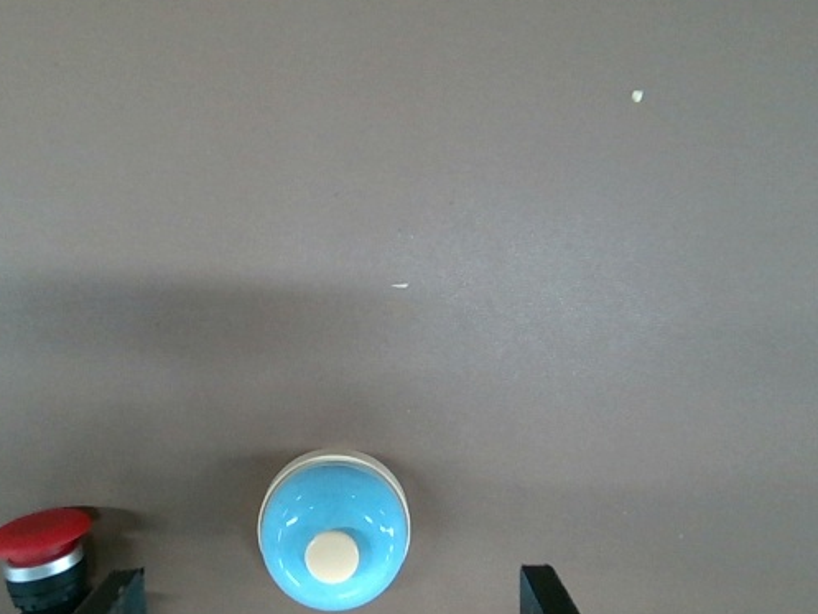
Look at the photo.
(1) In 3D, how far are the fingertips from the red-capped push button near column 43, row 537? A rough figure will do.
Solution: 15 cm
